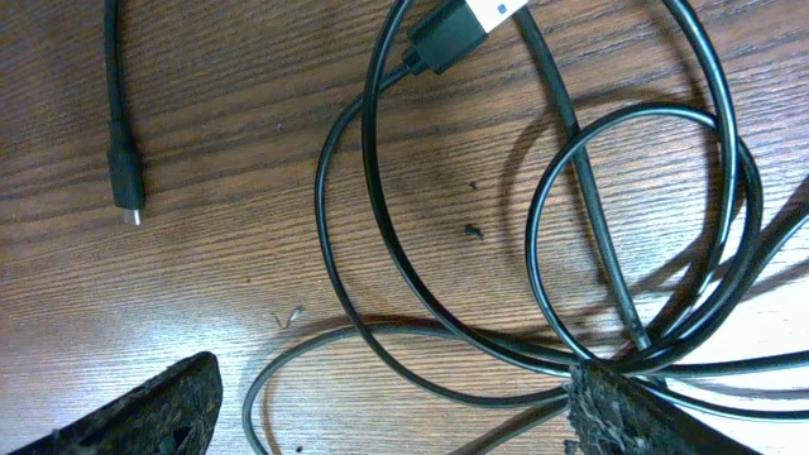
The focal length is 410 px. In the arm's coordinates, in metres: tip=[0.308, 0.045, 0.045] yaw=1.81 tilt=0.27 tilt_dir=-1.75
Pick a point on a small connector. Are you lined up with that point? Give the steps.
Small connector: pixel (450, 32)
Where the gripper would land: (434, 291)
Gap right in the image ≈ 0.001 m
Gap up in the image ≈ 0.078 m
Image right, in the arm's axes = (cos(yaw), sin(yaw)) = (cos(1.81), sin(1.81)) = (-0.237, 0.972)
Image up, in the arm's axes = (-sin(yaw), cos(yaw)) = (-0.972, -0.237)
Move = gap right × image right + gap up × image up = 0.001 × (-0.237, 0.972) + 0.078 × (-0.972, -0.237) = (-0.076, -0.018) m
New position = tip + move = (0.308, 0.045) + (-0.076, -0.018) = (0.232, 0.027) m
Length of the move = √((-0.076)² + (-0.018)²) = 0.078 m
Lined up (within 0.02 m)? 0.078 ≥ 0.02, so no
